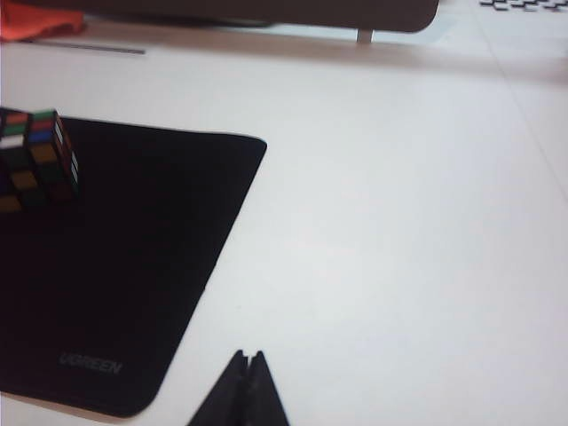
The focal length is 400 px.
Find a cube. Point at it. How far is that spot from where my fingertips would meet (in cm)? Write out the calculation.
Where the fingertips would meet: at (251, 368), depth: about 9.6 cm
Cube: at (38, 159), depth: about 30.3 cm
Forward = object depth - fingertip depth = 30.3 - 9.6 = 20.7 cm
Right of the fingertips: about -17.8 cm
Down from the fingertips: about -7.6 cm
Straight-line distance = sqrt(forward^2 + right^2 + down^2) = sqrt(20.7^2 + (-17.8)^2 + (-7.6)^2) = 28.3 cm
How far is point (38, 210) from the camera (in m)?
0.33
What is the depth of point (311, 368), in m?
0.23
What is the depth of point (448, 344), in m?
0.24
